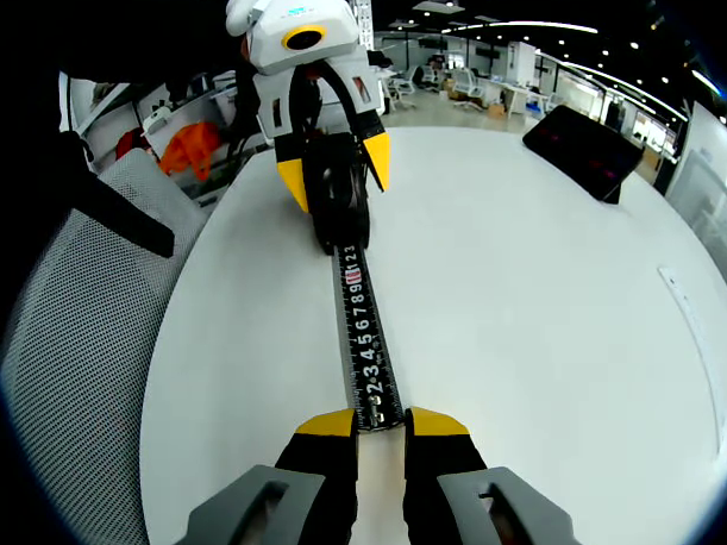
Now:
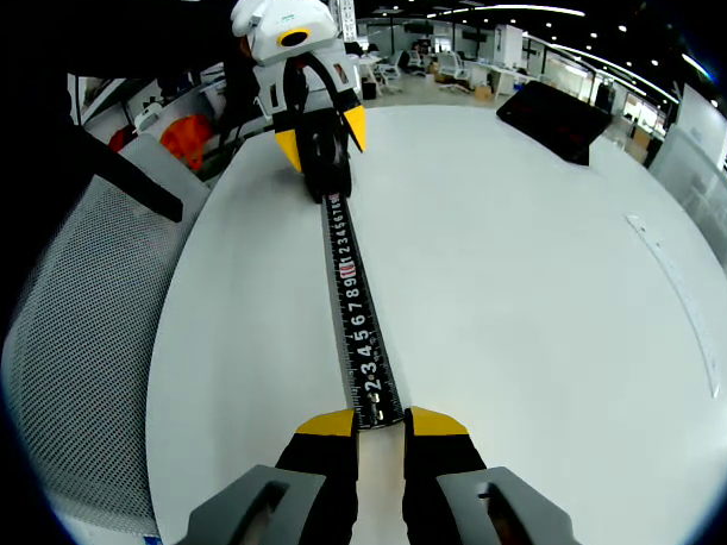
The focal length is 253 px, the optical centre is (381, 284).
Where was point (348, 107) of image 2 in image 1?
[369, 134]
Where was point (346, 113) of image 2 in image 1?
[367, 142]
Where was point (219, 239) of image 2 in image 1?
[212, 286]
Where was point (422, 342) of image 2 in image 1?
hidden
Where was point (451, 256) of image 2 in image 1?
[485, 338]
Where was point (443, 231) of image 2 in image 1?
[476, 303]
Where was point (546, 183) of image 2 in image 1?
[582, 232]
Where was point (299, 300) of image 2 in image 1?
[304, 388]
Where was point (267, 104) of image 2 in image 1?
[268, 123]
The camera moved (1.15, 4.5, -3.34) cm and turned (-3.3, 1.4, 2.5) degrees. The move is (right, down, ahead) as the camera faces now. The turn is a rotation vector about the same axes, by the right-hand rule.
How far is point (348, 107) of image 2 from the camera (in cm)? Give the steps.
Match in image 1: (369, 134)
Lens distortion: too large to triangulate
Estimated depth: about 20.5 cm
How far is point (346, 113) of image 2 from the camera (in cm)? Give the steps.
Match in image 1: (367, 142)
Lens distortion: too large to triangulate
Estimated depth: about 21.0 cm
